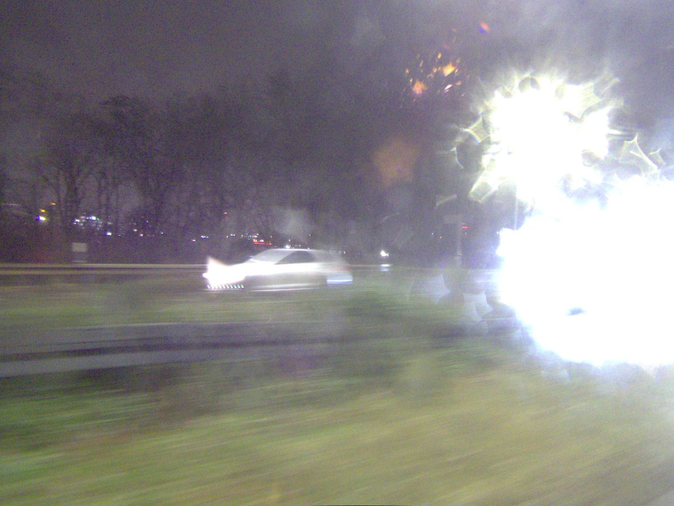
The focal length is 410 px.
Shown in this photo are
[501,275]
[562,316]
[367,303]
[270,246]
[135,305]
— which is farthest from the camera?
[501,275]

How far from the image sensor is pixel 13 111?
1.45 m

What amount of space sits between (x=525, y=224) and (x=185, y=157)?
24.2 metres

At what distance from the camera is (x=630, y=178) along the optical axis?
34.8 metres

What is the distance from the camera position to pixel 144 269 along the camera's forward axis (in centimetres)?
1331

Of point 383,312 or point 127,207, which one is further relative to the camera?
point 127,207

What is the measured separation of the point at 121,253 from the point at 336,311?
13.5 m

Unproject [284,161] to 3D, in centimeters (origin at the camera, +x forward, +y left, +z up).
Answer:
(2098, 259, 440)

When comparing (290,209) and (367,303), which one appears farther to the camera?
(290,209)

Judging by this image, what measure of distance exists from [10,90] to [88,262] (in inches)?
501

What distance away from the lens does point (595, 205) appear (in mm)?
6158

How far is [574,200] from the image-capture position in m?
6.67

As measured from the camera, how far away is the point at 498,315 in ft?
16.0

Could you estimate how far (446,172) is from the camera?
25879 millimetres

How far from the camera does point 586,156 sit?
6.12 metres

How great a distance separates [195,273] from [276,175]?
310 inches

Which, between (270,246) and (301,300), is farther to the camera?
(270,246)

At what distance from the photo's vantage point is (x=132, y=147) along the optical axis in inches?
1604

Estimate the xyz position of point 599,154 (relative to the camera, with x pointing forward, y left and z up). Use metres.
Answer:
(6.13, -4.03, 1.45)

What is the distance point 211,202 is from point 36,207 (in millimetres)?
12102

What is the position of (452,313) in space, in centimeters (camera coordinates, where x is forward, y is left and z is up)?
(441, -126, -63)

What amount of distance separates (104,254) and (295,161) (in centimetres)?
949

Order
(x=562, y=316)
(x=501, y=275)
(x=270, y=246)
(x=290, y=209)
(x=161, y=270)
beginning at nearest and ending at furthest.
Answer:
(x=562, y=316)
(x=161, y=270)
(x=270, y=246)
(x=290, y=209)
(x=501, y=275)
